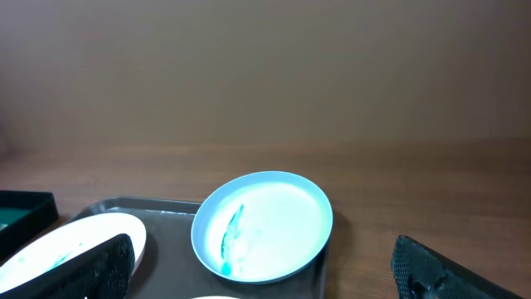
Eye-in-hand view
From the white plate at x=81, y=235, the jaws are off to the right as seen in the photo.
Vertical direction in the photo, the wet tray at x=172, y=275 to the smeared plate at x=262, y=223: up.
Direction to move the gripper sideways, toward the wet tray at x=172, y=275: left.
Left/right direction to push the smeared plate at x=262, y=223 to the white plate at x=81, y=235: left.
